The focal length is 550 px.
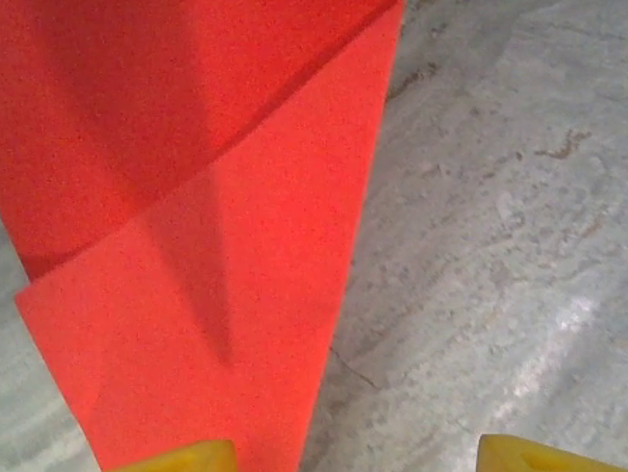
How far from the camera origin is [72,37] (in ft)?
0.41

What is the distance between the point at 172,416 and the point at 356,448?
4.2 centimetres

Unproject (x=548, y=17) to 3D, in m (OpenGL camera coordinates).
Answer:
(0.061, 0.057, -0.143)

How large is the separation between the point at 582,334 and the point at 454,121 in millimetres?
62

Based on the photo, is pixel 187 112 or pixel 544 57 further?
pixel 544 57

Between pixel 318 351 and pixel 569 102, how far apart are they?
9.0 cm

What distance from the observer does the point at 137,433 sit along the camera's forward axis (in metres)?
0.12

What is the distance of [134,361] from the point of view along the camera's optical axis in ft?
0.41

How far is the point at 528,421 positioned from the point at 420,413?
27 millimetres

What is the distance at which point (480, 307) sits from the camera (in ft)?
0.43

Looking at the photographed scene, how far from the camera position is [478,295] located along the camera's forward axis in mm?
132

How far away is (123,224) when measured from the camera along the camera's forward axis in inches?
4.93

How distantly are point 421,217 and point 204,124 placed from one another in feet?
0.18

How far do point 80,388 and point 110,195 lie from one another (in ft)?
0.14

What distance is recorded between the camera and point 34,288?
0.410ft

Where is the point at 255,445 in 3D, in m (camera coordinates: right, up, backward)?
(-0.013, -0.047, -0.122)

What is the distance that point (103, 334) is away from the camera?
124 millimetres

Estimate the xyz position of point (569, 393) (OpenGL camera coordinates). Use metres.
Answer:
(0.063, -0.039, -0.130)

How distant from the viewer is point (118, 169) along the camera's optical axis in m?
0.12
